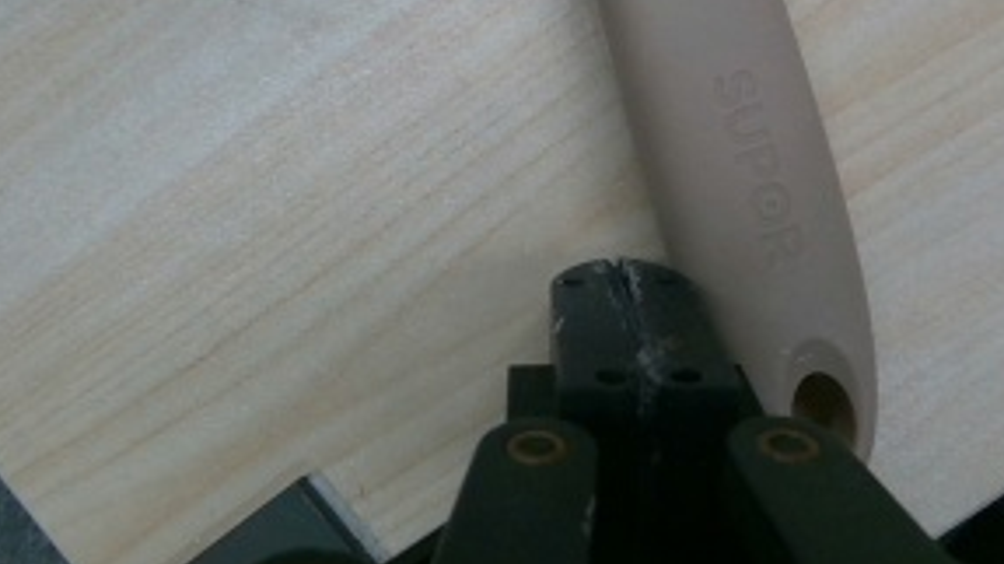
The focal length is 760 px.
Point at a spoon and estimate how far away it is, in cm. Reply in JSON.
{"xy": [739, 148], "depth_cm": 12.3}
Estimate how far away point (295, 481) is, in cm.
15.3
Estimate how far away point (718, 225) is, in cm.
11.6
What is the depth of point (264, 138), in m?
0.146
